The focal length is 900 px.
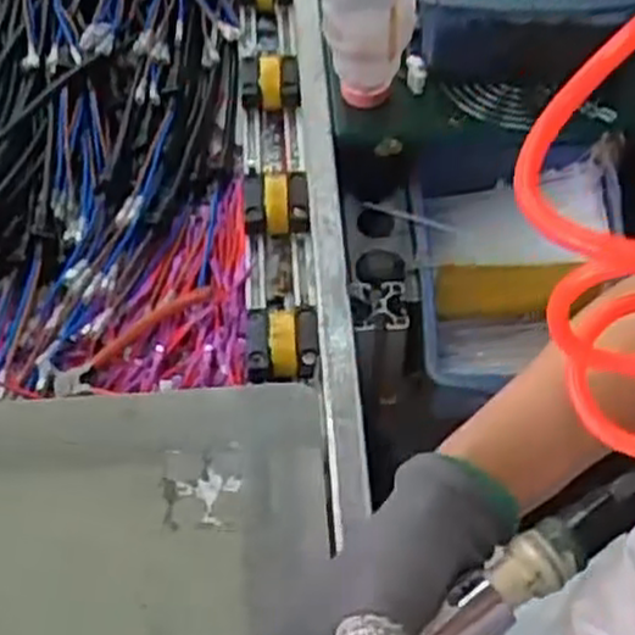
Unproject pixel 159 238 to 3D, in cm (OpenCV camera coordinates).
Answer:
(-12.9, -6.4, 73.2)

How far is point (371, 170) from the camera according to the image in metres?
0.736

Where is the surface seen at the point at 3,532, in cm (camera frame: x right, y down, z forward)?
(-18.7, 12.7, 53.2)

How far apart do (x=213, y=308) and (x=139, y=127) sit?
0.676 feet

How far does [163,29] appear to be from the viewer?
0.810m

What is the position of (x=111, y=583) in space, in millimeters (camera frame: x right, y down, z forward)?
(-118, 152, 514)

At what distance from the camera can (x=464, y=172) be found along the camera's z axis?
76.2cm

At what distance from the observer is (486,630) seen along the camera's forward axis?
14.96 inches

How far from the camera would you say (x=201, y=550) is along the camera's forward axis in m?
0.521

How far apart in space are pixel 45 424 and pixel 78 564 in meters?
0.095

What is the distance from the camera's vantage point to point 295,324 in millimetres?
632

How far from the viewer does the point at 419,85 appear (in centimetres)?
74.3

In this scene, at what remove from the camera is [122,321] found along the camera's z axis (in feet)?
2.258

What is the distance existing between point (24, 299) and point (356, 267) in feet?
0.891

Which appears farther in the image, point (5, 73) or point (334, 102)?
point (5, 73)

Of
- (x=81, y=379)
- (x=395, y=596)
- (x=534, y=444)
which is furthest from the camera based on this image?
(x=81, y=379)

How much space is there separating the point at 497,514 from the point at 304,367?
9.10 inches

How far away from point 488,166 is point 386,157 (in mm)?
91

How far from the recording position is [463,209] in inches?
30.99

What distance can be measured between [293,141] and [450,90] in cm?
14.4

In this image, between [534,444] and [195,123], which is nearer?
[534,444]

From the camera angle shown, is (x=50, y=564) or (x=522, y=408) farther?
(x=50, y=564)

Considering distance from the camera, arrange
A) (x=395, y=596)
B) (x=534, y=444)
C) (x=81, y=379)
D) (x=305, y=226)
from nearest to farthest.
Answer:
(x=395, y=596) < (x=534, y=444) < (x=81, y=379) < (x=305, y=226)
